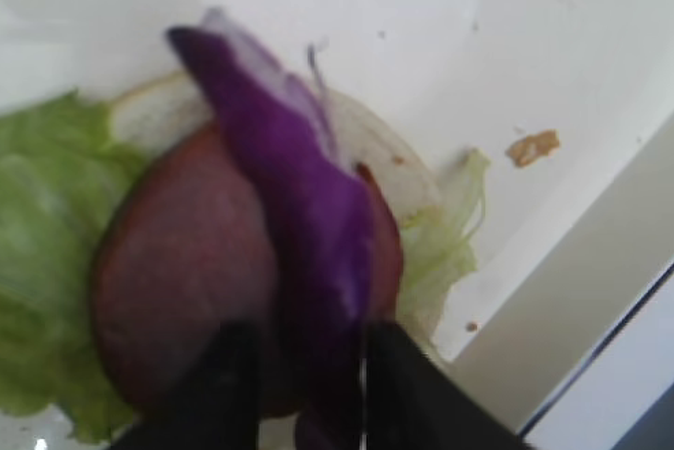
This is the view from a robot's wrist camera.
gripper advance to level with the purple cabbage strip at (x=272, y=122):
0.2 inches
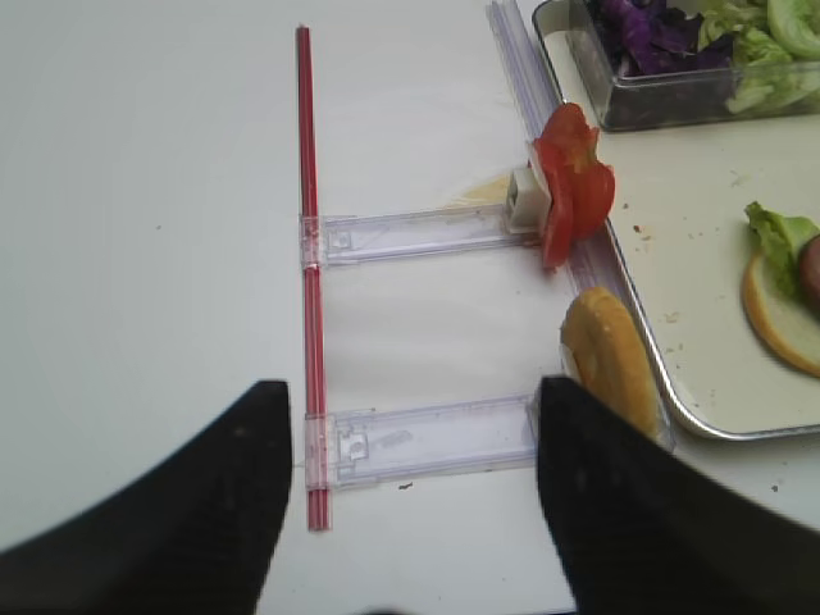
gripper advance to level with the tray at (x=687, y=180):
12.4 inches
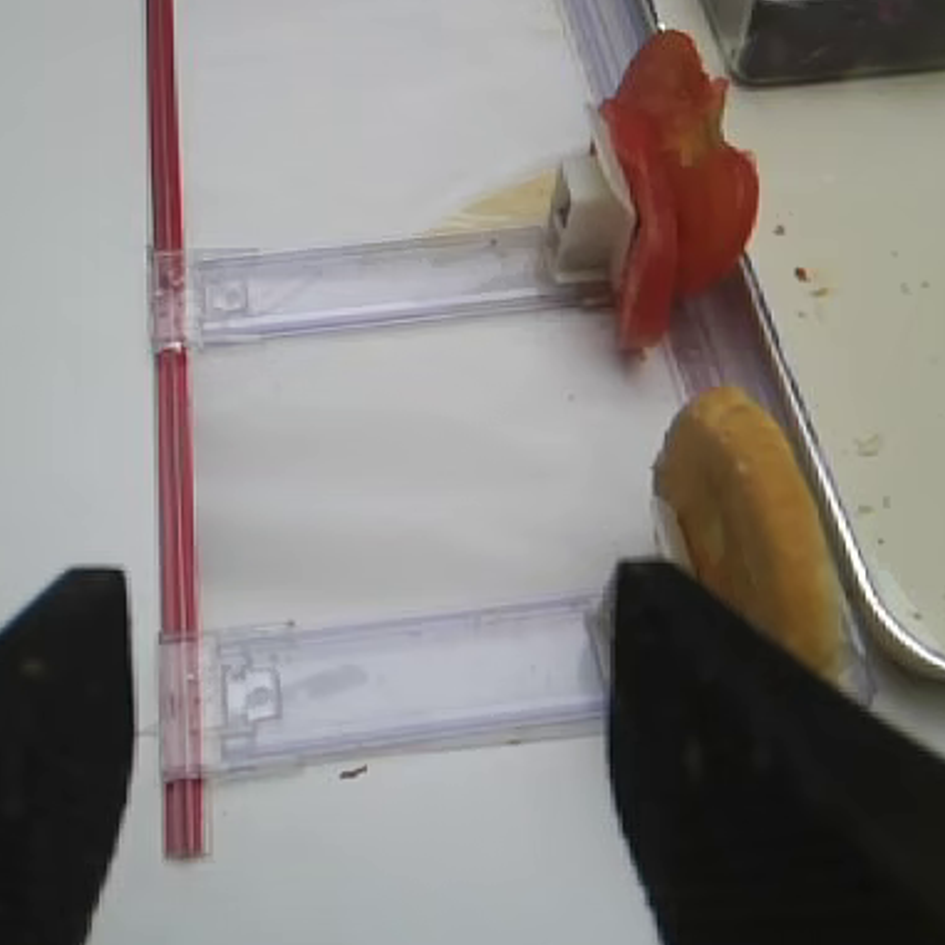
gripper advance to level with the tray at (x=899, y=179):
12.4 inches
